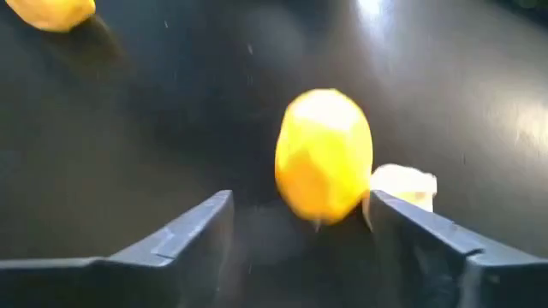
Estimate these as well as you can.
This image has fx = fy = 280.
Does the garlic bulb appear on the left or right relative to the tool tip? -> right
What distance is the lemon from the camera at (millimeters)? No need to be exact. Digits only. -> 114
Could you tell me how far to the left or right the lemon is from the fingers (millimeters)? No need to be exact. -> right by 8
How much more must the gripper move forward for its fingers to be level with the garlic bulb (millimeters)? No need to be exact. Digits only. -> 25
